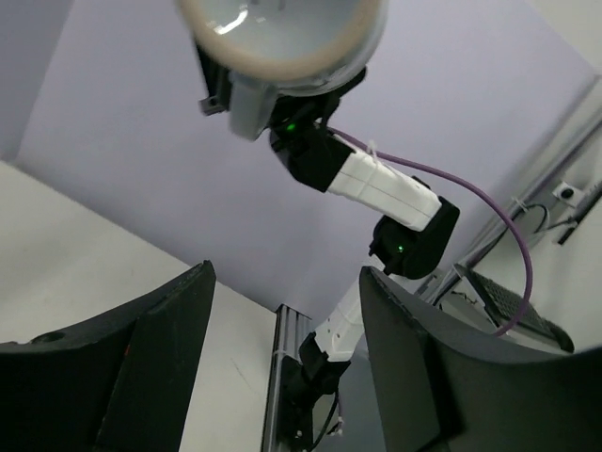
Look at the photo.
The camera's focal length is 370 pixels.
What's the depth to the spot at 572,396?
40 millimetres.

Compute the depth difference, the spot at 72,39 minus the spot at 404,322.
646 millimetres more distance.

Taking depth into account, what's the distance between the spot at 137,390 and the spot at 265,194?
Just about 786 millimetres.

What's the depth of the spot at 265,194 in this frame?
The depth is 859 millimetres.

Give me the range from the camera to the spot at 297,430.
Roughly 630 millimetres.

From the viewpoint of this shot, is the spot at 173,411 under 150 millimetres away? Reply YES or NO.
YES

